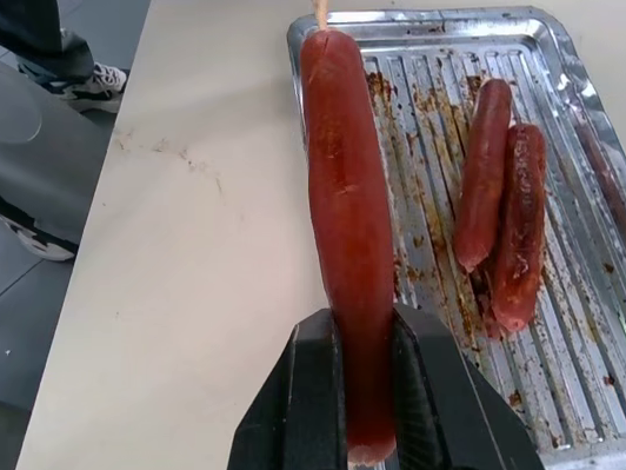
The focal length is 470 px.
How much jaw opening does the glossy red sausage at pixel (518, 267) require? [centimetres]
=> 1.7 centimetres.
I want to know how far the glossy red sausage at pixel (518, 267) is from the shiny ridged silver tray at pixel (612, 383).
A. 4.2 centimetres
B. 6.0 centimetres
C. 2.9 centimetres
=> B
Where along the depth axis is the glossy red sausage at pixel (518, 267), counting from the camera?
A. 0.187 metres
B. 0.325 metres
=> A
